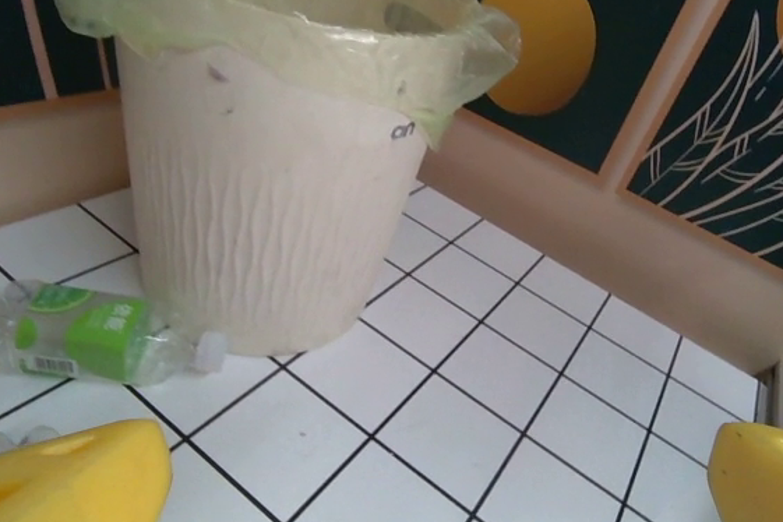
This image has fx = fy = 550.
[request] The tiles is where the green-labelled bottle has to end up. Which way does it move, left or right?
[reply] right
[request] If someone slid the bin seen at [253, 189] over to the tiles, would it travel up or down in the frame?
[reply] down
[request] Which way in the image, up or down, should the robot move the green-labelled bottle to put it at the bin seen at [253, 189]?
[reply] up
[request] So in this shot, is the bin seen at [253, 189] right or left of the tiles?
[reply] left
